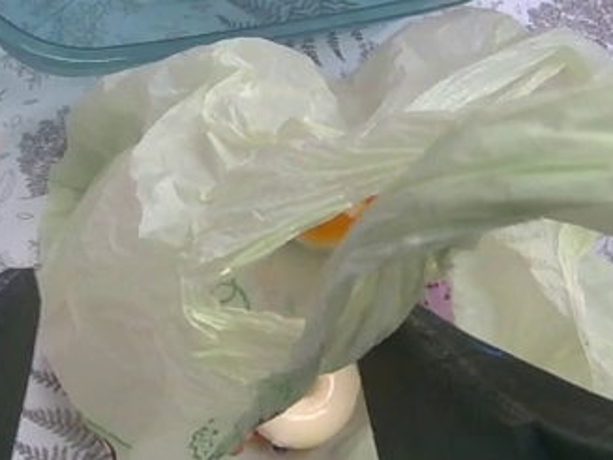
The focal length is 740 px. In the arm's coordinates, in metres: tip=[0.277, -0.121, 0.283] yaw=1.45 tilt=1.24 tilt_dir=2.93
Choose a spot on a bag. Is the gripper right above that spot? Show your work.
Bag: at (503, 143)
Going straight down, the gripper lands at: (68, 401)
Offset right in the picture ≈ 0.013 m
Offset up in the picture ≈ -0.002 m
Picture right, in the arm's axes = (cos(yaw), sin(yaw)) = (cos(1.45), sin(1.45)) = (0.121, 0.993)
Picture up, in the arm's axes = (-sin(yaw), cos(yaw)) = (-0.993, 0.121)
Move = offset right · picture right + offset up · picture up = 0.013 · (0.121, 0.993) + (-0.002) · (-0.993, 0.121) = (0.004, 0.013) m
Target = tip + move = (0.277, -0.121) + (0.004, 0.013) = (0.281, -0.108) m
Distance to move = √(0.004² + 0.013²) = 0.014 m
Lined up (within 0.02 m)? 0.014 < 0.02, so yes
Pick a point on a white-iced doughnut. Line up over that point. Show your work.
White-iced doughnut: at (323, 412)
Going straight down, the gripper lands at: (68, 401)
Offset right in the picture ≈ 0.131 m
Offset up in the picture ≈ -0.004 m
Picture right, in the arm's axes = (cos(yaw), sin(yaw)) = (cos(1.45), sin(1.45)) = (0.121, 0.993)
Picture up, in the arm's axes = (-sin(yaw), cos(yaw)) = (-0.993, 0.121)
Move = offset right · picture right + offset up · picture up = 0.131 · (0.121, 0.993) + (-0.004) · (-0.993, 0.121) = (0.020, 0.130) m
Target = tip + move = (0.277, -0.121) + (0.020, 0.130) = (0.297, 0.009) m
Distance to move = √(0.020² + 0.130²) = 0.132 m
Lined up before moving (within 0.02 m)? 0.132 ≥ 0.02, so no
